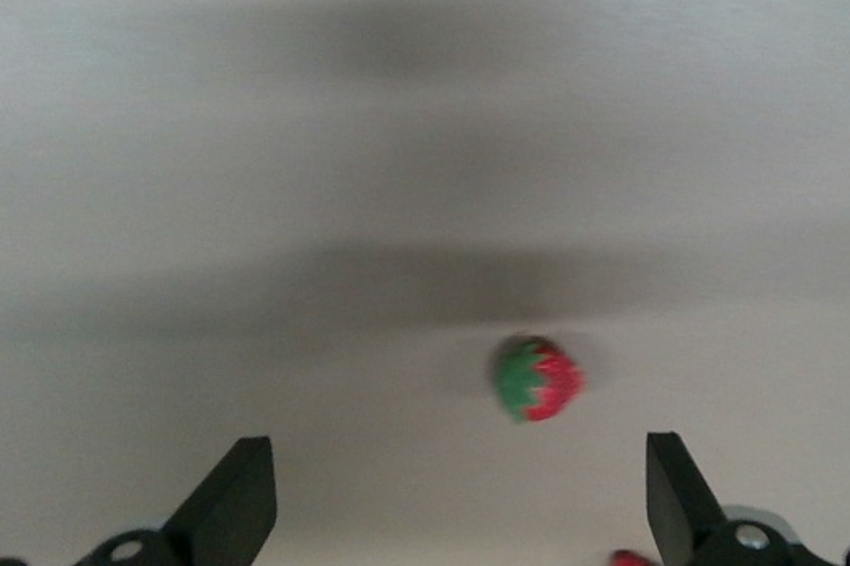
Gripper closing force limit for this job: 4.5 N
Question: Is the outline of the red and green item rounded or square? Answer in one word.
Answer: Rounded

Question: What depth would a depth sensor at the camera report for the greener strawberry at pixel x=536, y=378?
Answer: From where the picture was taken, the greener strawberry at pixel x=536, y=378 is about 0.253 m away.

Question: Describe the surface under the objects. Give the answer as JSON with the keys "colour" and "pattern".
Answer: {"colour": "light grey", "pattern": "plain"}

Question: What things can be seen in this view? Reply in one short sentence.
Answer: A red and green strawberry, part of another red object at the bottom edge, and two black gripper fingers are in view.

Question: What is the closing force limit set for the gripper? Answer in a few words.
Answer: 4.5 N

Question: Check whether the width of the greener strawberry at pixel x=536, y=378 is under 0.055 m.
Answer: Yes.

